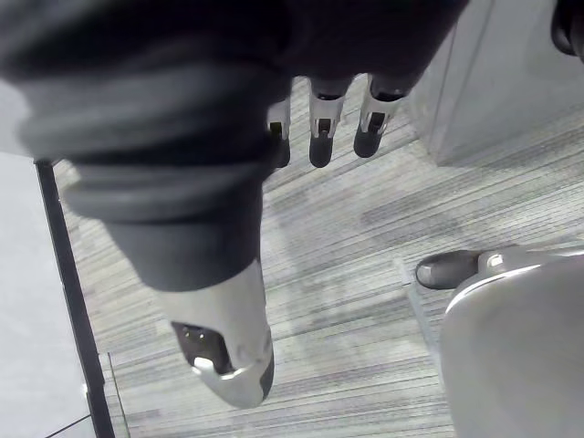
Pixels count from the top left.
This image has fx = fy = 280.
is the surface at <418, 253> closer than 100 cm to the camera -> Yep.
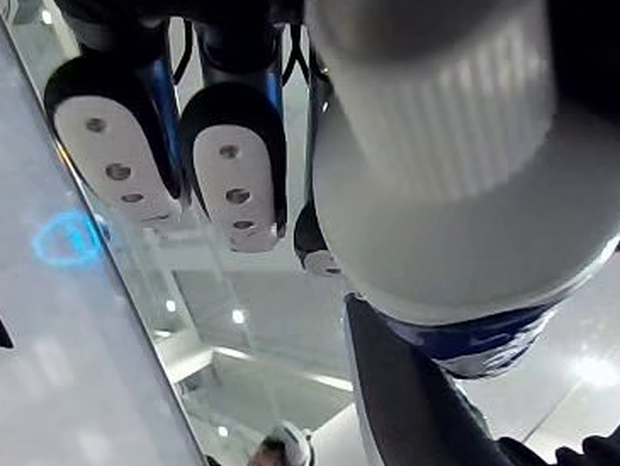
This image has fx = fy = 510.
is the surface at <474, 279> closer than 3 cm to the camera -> Nope.
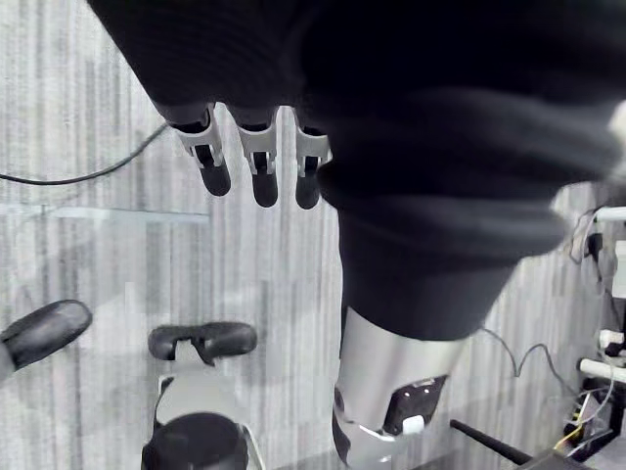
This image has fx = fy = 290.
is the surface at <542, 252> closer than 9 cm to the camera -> Yep.
